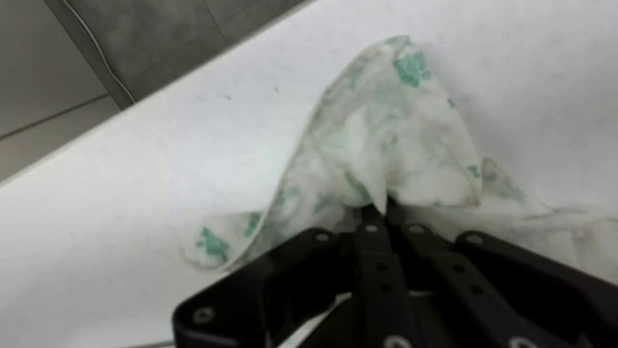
The spot at pixel (280, 77) vs the spot at pixel (365, 274): is the first one farther from the camera?
yes

The spot at pixel (442, 224) is how far from the camera in millimetres? Roughly is fine.
149 mm

Estimate depth: the spot at pixel (595, 75). Use millimetres. Roughly is fine.
128 mm

depth of the spot at pixel (457, 129)
Use millimetres. Roughly is fine.
146 mm

